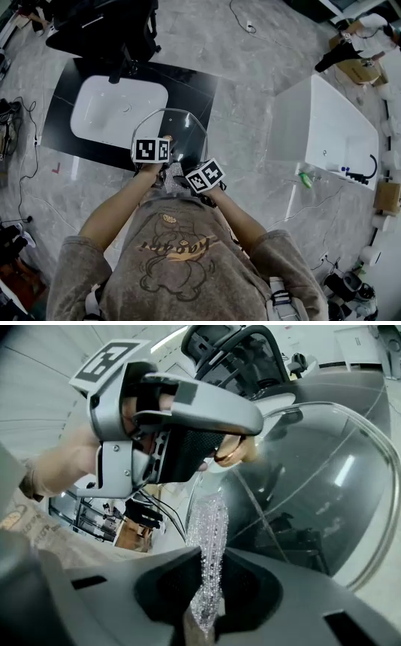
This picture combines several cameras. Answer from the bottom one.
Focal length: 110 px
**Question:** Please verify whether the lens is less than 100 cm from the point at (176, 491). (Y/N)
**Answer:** N

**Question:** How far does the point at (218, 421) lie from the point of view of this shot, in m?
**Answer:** 0.080 m

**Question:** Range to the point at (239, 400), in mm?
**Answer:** 77 mm

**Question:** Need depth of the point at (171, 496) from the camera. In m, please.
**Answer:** 2.793 m

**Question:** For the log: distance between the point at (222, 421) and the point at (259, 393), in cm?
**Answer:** 41.8 cm

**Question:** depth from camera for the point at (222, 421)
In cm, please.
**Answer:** 8.1 cm

